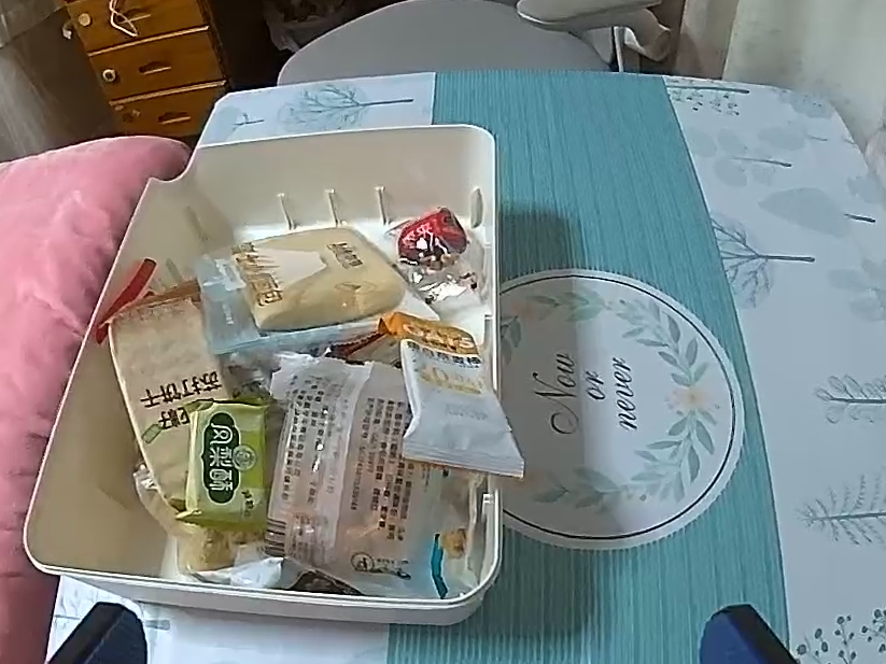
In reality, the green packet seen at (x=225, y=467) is 4.2 cm wide.
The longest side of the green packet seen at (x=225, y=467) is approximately 6.5 cm.
